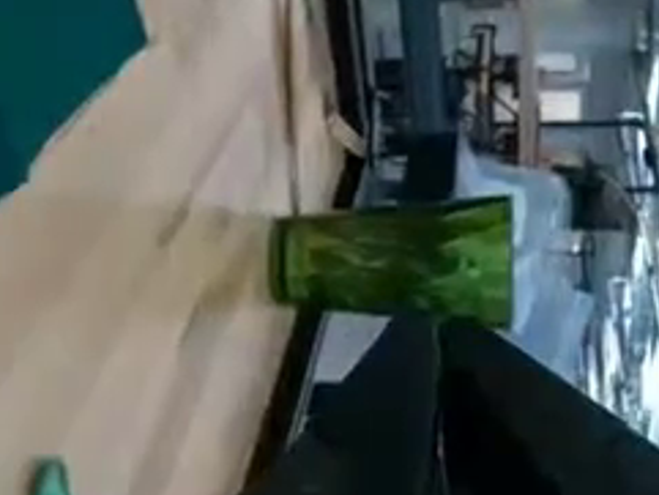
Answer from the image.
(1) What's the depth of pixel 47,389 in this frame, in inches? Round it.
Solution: Close to 12in.
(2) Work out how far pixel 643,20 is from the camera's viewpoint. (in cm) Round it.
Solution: Roughly 400cm.
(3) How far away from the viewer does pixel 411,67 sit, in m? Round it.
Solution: I'd say 2.40m.
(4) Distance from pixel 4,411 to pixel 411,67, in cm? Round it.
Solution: Looks like 220cm.
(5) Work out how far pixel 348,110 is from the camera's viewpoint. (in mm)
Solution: Somewhere near 768mm.
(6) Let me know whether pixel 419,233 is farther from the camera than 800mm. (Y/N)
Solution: N
